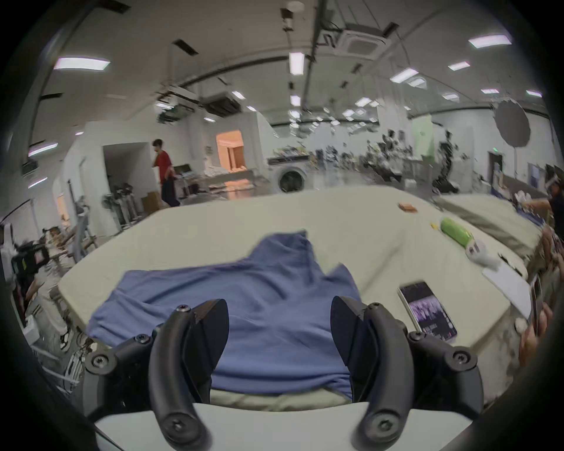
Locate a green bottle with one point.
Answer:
(456,235)

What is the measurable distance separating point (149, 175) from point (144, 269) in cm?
603.2

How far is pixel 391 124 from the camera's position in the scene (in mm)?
5079

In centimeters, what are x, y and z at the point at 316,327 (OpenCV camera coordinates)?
(5.2, 15.6, 22.5)

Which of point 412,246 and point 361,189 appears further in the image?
point 361,189

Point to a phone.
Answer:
(427, 308)

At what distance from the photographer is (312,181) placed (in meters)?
2.311

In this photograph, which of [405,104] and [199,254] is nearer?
[199,254]

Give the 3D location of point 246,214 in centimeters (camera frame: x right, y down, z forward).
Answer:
(-18.3, -5.7, 83.6)

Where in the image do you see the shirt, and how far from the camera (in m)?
(269, 304), 0.292 m

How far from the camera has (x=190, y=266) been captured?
0.447m

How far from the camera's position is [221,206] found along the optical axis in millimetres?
1079

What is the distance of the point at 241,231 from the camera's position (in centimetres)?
64.2

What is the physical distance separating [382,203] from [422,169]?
585.8cm

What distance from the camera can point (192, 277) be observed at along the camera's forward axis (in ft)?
1.243

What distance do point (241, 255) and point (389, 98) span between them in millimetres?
8211

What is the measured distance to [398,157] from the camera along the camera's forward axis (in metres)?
3.979

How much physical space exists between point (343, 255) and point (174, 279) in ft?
1.534

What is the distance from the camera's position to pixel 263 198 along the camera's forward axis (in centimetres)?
112.0

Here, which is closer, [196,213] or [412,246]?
[412,246]
